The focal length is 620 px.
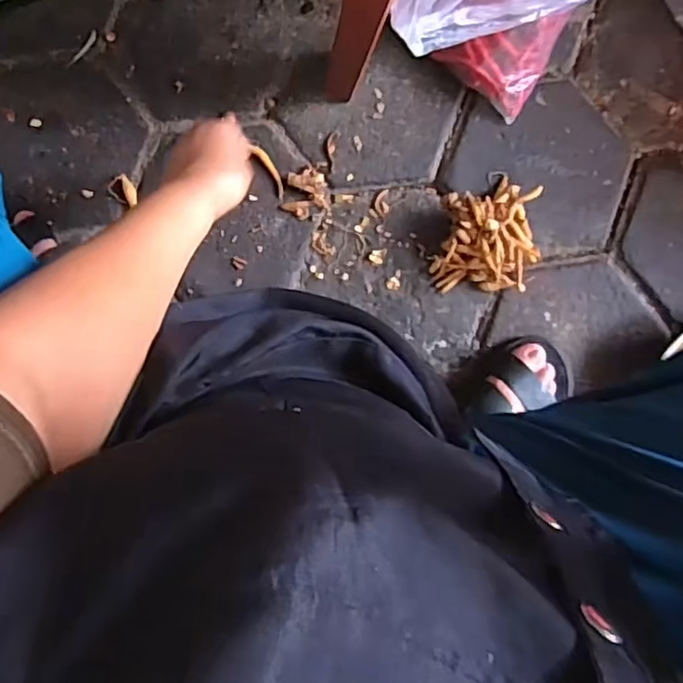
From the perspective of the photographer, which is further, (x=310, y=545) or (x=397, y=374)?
(x=397, y=374)

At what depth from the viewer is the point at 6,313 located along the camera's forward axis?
0.293 metres

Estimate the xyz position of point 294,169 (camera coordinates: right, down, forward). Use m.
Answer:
(-0.053, -0.195, 0.672)

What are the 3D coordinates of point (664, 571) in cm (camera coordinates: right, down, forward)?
(16.7, 11.7, 36.6)

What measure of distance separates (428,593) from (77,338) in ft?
0.691

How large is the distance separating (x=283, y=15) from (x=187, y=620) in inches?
25.88

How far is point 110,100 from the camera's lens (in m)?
0.637

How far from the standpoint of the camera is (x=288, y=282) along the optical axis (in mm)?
672

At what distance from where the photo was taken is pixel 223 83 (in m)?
0.646

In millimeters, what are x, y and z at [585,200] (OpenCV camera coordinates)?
(267, -160, 700)

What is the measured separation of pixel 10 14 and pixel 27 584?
667 mm

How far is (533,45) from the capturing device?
0.628 meters

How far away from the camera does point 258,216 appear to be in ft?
2.165

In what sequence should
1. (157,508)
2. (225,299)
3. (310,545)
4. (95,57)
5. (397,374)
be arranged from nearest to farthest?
(310,545)
(157,508)
(397,374)
(225,299)
(95,57)

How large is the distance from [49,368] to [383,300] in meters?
0.441

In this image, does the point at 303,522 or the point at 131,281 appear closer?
the point at 303,522

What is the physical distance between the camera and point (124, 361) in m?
0.341

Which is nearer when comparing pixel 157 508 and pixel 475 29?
pixel 157 508

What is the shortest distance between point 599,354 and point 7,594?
0.657 metres

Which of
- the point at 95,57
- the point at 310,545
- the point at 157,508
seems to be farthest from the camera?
the point at 95,57

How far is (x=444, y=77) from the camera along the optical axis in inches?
26.50

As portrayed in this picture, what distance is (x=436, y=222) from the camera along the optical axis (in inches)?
27.12

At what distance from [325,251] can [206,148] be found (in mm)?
240
